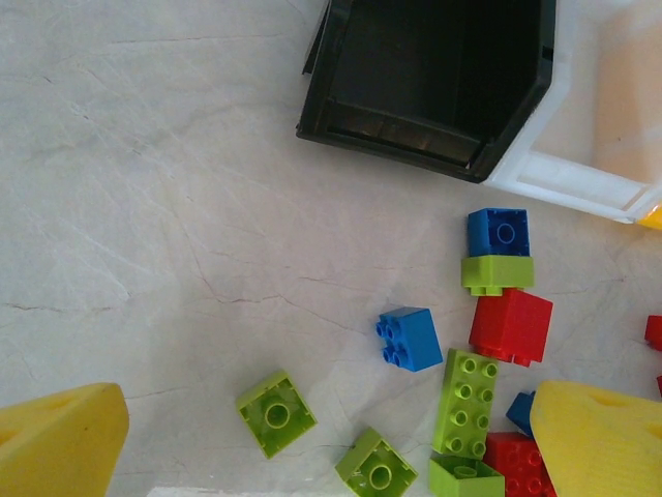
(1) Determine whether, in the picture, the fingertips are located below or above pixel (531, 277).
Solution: below
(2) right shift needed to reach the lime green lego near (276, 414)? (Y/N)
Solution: N
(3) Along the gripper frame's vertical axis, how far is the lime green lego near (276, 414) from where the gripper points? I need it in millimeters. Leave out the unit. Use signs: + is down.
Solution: 101
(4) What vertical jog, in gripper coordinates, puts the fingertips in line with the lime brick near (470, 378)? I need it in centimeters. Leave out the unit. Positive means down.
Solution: 11
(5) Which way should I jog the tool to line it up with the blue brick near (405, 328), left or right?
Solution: right
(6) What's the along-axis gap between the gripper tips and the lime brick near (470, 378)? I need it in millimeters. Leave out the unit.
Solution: 126
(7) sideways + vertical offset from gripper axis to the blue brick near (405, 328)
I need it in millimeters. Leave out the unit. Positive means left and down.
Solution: (-44, 66)
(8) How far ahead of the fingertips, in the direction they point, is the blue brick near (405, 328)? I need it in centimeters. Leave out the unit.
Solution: 12
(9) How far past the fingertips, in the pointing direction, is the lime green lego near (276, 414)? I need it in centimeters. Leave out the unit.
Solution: 9
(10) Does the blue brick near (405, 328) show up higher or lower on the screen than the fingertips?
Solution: higher
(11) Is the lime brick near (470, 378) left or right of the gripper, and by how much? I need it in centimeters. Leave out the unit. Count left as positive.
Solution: -9
